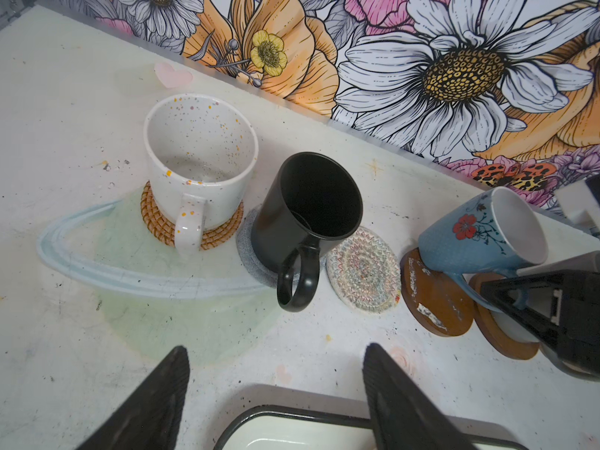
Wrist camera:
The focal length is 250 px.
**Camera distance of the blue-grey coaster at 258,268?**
Close to 27.0 centimeters.

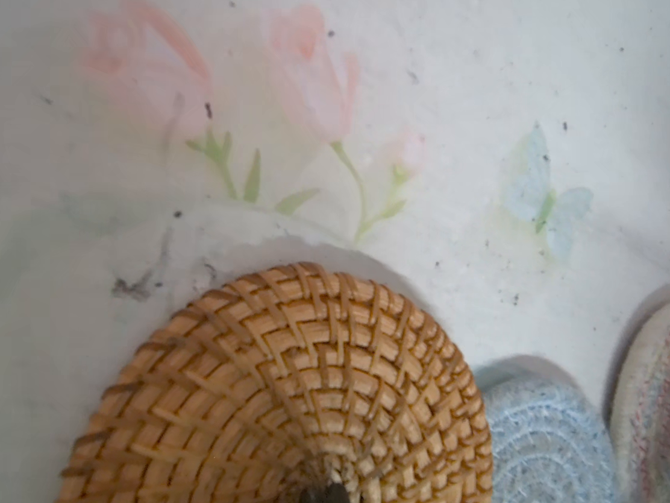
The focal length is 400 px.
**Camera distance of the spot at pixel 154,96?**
Close to 8.6 centimeters.

